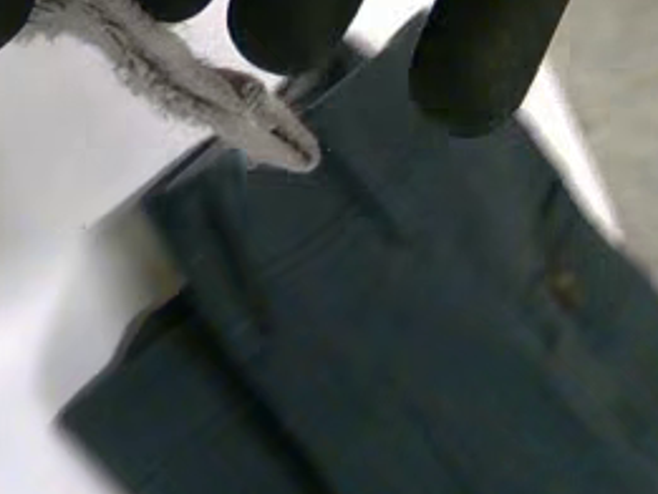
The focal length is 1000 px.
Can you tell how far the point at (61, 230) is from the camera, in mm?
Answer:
338 mm
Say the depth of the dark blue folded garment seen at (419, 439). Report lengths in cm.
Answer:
32.0 cm
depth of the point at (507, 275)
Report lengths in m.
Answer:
0.357 m
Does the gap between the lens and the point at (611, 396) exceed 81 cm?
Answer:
nope
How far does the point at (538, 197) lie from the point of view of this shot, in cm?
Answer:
40.5 cm
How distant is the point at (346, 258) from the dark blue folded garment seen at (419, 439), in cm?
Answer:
5.8 cm
